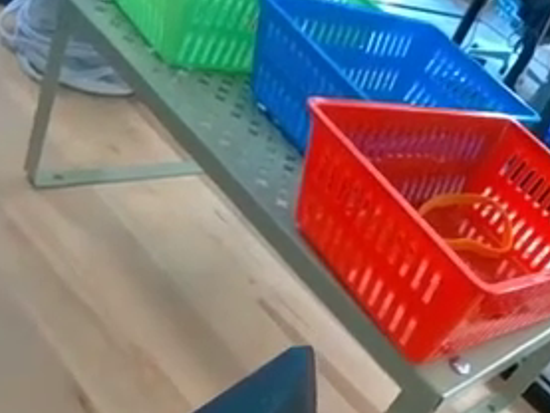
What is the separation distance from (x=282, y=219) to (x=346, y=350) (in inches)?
7.10

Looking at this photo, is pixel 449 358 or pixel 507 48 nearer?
pixel 449 358

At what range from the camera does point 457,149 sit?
1.092ft

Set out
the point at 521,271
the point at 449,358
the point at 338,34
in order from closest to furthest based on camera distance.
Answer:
1. the point at 449,358
2. the point at 521,271
3. the point at 338,34

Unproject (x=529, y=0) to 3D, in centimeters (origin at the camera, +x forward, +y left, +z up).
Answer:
(326.7, -133.3, 108.8)

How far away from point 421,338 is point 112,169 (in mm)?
345

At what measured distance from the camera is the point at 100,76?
0.592 metres

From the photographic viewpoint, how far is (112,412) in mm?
351

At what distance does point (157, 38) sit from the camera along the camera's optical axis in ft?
1.232

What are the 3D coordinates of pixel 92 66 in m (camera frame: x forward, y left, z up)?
(0.588, 0.149, 0.116)

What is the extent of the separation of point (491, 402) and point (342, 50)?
0.265m

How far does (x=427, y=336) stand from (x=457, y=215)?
134 millimetres

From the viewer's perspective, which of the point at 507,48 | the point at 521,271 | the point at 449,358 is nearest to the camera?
the point at 449,358

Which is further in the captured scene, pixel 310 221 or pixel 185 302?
pixel 185 302

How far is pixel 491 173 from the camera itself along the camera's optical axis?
13.73 inches

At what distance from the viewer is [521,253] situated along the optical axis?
330 mm

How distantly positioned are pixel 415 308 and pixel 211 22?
0.207 m

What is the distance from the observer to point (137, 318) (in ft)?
1.342

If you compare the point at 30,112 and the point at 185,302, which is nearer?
the point at 185,302

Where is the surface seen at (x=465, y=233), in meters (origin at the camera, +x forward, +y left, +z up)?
(0.346, -0.106, -0.015)

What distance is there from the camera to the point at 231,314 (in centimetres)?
43.9

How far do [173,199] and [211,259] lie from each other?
0.225 feet

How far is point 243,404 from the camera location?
0.266 feet
